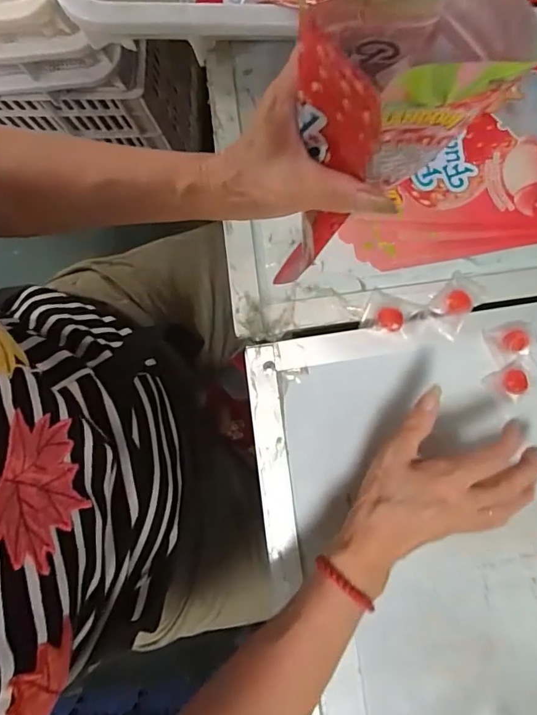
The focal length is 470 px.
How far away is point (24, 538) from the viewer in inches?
10.07

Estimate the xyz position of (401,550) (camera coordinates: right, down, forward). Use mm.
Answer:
(97, 132, 349)

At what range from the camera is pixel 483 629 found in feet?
1.34

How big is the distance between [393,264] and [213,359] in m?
0.26

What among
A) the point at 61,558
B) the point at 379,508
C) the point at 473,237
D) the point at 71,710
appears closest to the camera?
the point at 61,558

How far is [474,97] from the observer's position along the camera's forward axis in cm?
17.4

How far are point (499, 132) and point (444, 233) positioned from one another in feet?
0.35

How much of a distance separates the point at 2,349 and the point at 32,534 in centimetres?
9.4

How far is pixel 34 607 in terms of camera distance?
251mm

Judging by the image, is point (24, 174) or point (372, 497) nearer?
point (24, 174)

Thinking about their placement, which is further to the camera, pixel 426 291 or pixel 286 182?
pixel 426 291

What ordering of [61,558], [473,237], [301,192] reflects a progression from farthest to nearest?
[473,237], [61,558], [301,192]

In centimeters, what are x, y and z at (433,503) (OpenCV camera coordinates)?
(11.9, 9.9, 34.0)

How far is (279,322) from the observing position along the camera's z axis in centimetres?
40.8

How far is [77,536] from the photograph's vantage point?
28.8 centimetres

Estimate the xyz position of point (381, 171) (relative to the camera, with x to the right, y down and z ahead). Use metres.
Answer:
(0.058, -0.096, 0.220)

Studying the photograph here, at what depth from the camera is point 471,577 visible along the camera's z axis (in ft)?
1.33

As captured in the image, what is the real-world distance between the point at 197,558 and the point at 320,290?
11.94 inches

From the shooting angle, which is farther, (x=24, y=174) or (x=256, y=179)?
(x=24, y=174)

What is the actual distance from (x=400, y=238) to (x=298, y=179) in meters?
0.19

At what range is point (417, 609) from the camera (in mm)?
413

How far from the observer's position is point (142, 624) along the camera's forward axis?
45.0 centimetres

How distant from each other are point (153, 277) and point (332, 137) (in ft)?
1.19
